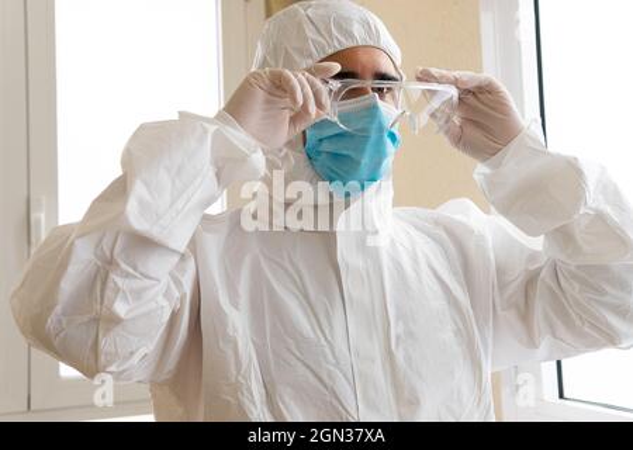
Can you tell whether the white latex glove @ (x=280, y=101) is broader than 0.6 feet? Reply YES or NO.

NO.

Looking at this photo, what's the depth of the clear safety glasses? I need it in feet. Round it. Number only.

5

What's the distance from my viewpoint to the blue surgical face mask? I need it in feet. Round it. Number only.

4

